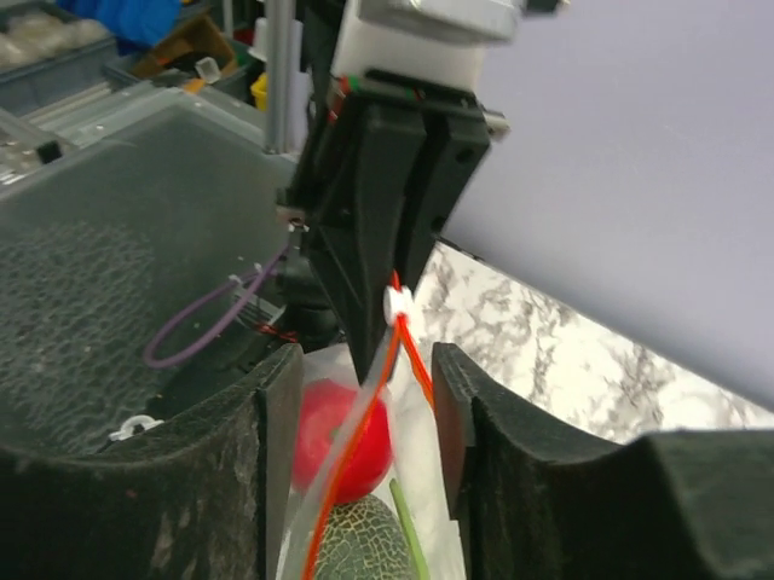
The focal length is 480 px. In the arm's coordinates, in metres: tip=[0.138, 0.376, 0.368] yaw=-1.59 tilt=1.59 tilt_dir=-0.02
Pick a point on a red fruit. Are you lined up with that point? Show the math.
Red fruit: pixel (369, 462)
Going straight down, the gripper lands at: (292, 572)
Offset right in the image ≈ 0.032 m
Offset up in the image ≈ 0.031 m
Image right, in the arm's axes = (cos(yaw), sin(yaw)) = (cos(-1.59), sin(-1.59)) = (-0.019, -1.000)
Image up, in the arm's axes = (-sin(yaw), cos(yaw)) = (1.000, -0.019)
Move = offset right × image right + offset up × image up = 0.032 × (-0.019, -1.000) + 0.031 × (1.000, -0.019) = (0.030, -0.033) m
Target = tip + move = (0.138, 0.376) + (0.030, -0.033) = (0.168, 0.343) m
Distance to move = √(0.030² + (-0.033)²) = 0.045 m
Lined up (within 0.02 m)? 0.045 ≥ 0.02, so no
